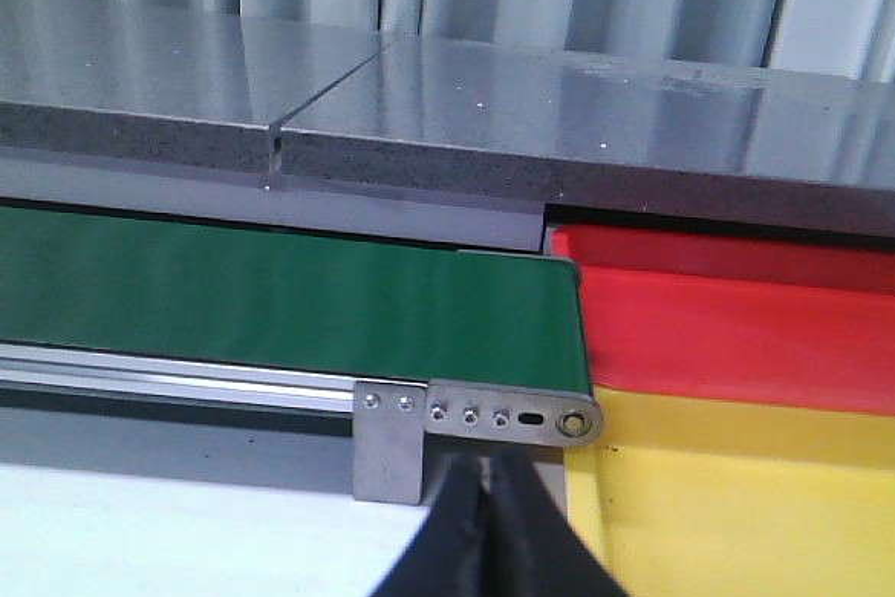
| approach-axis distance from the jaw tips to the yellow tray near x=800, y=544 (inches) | 7.9 |
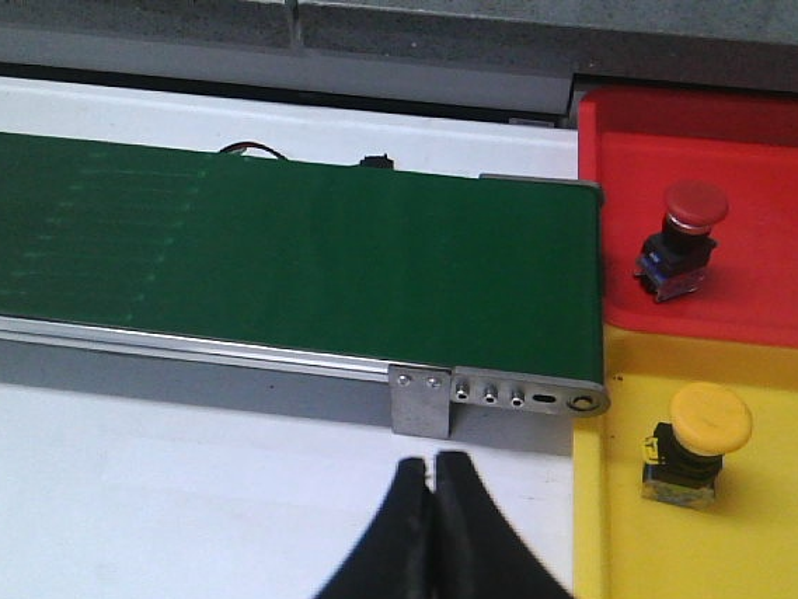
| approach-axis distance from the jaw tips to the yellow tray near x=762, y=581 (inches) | 7.4 |
